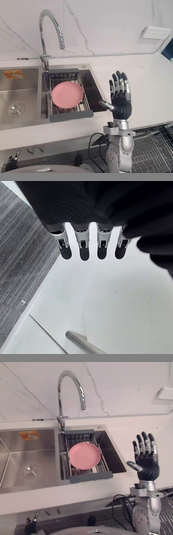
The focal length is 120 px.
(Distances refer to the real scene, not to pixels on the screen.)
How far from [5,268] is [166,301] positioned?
1.973 ft

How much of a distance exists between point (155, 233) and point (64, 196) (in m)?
0.049

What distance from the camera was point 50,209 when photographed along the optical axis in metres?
0.073

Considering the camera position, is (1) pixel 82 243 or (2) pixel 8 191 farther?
(2) pixel 8 191

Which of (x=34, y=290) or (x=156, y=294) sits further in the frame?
(x=34, y=290)

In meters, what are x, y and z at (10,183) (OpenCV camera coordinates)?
(-0.316, -0.353, 0.550)

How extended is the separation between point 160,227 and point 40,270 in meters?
0.623

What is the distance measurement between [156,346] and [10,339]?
0.509 metres

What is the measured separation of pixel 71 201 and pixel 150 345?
19.5 cm

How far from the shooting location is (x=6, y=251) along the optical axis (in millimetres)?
558

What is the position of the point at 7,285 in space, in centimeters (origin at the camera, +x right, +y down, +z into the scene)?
(-33.6, 7.9, 54.7)

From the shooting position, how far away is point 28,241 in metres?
0.604

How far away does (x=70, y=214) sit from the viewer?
73mm

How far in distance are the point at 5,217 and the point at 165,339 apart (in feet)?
2.268

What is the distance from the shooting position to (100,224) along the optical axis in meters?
0.093

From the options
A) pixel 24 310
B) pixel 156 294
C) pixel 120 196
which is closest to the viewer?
pixel 120 196

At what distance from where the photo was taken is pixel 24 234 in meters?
0.598

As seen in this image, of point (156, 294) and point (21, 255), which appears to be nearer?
point (156, 294)

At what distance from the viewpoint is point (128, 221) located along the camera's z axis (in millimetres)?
66

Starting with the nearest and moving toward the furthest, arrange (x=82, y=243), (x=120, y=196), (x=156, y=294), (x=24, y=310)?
1. (x=120, y=196)
2. (x=82, y=243)
3. (x=156, y=294)
4. (x=24, y=310)

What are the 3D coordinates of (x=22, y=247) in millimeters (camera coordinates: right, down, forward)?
(-290, -90, 589)

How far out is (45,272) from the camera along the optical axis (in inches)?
24.88

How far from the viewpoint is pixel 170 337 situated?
0.147 meters
